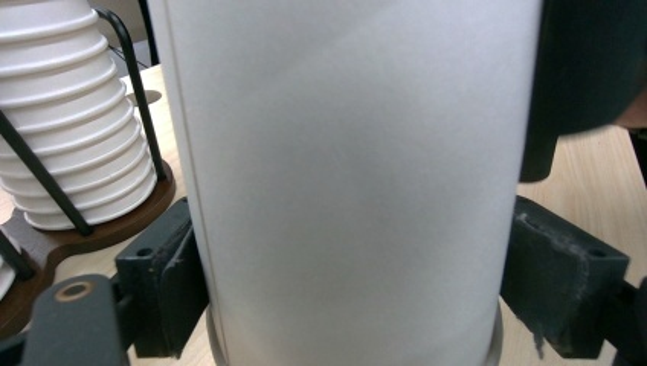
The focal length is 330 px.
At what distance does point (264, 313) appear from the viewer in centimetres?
6.4

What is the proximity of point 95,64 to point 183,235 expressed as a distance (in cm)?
16.7

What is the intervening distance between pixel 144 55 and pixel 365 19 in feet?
6.599

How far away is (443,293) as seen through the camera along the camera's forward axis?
0.061 metres

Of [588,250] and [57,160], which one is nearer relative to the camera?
[588,250]

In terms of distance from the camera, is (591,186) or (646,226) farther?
(591,186)

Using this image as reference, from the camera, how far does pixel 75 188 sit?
0.196 metres

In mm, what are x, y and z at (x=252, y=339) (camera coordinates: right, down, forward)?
(-15, 32, 68)

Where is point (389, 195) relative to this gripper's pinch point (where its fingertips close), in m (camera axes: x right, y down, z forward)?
(0.001, -0.006, -0.062)

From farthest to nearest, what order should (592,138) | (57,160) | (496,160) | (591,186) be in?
(592,138)
(591,186)
(57,160)
(496,160)

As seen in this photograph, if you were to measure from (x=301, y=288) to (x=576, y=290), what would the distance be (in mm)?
53

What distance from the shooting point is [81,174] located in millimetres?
195

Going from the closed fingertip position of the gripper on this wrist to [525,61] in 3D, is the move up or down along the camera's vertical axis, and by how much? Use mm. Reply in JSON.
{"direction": "up", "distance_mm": 26}

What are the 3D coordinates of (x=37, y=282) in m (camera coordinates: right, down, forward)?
(-0.161, 0.056, 0.185)

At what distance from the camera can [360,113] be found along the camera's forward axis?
46 mm

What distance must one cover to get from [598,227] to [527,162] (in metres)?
0.135

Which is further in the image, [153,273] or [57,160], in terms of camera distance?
[57,160]

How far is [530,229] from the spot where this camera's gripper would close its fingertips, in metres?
0.055

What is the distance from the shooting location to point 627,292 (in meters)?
0.062

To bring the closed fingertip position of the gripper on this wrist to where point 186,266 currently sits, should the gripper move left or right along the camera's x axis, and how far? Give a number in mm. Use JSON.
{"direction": "left", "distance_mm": 39}

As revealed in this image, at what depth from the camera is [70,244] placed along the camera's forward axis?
8.13 inches

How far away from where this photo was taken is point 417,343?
0.064 metres

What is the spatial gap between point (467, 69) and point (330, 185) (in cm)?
2.5

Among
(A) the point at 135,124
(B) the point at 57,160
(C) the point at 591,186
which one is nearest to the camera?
(B) the point at 57,160

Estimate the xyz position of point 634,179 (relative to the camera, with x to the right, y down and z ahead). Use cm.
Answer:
(26.3, -0.4, 27.9)

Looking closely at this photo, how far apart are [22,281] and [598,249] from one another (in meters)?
0.255

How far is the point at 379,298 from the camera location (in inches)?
2.30
